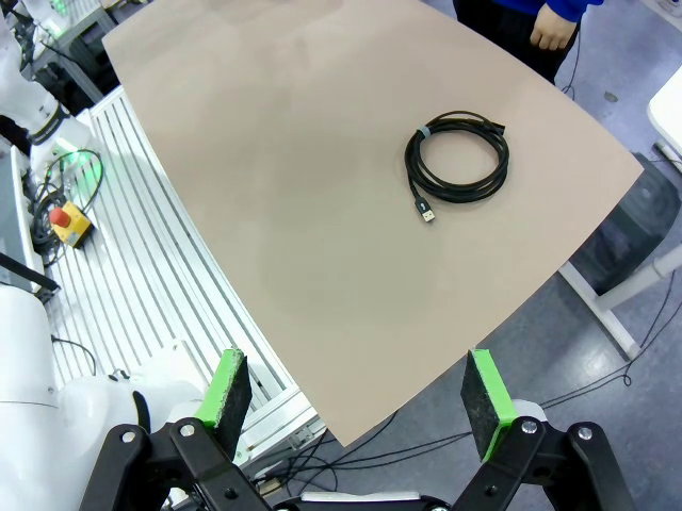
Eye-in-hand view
Compute the depth of point x=442, y=290 in camera coordinates. (in centimetres) Answer: 44.9
Where along the depth axis is point x=341, y=251, counting from the camera? (in centimetres) Answer: 48.5
What's the depth of point x=256, y=213 in this frame? (in centimetres) Answer: 52.3
What's the depth to point x=306, y=202? (in centimetres) Answer: 51.6
Can you measure point x=256, y=213 to point x=639, y=100? (in centimetres) Answer: 220.5
Estimate the camera's range to point x=524, y=177. (in centimetres) Answer: 48.2
Distance of point x=649, y=399 from camera < 230 cm? Answer: Yes.
Is point x=639, y=100 more distant from the camera than 300 cm? Answer: No.
